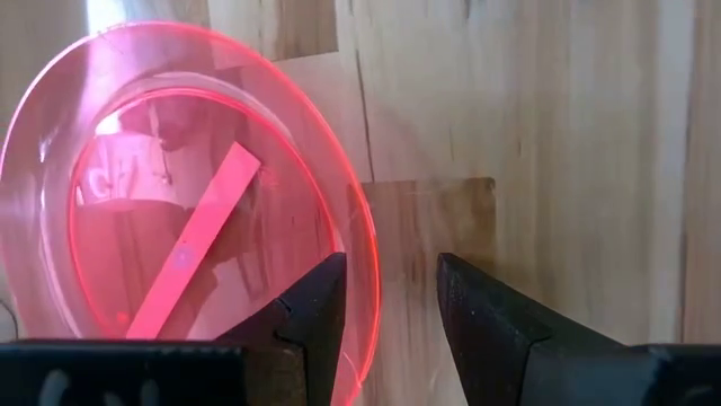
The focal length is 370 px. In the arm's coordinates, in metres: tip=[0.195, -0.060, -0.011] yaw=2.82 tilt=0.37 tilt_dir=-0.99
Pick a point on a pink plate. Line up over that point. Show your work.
Pink plate: pixel (185, 220)
Going straight down, the gripper lands at: (404, 259)
Gap right in the image ≈ -0.084 m
Gap up in the image ≈ 0.010 m
Image right, in the arm's axes = (cos(yaw), sin(yaw)) = (cos(2.82), sin(2.82)) = (-0.949, 0.316)
Image up, in the arm's axes = (-sin(yaw), cos(yaw)) = (-0.316, -0.949)
Move = gap right × image right + gap up × image up = -0.084 × (-0.949, 0.316) + 0.010 × (-0.316, -0.949) = (0.077, -0.036) m
Goal = tip + move = (0.195, -0.060) + (0.077, -0.036) = (0.272, -0.096) m
Length of the move = √(0.077² + (-0.036)²) = 0.085 m
Lined up already (within 0.02 m)? 0.085 ≥ 0.02, so no
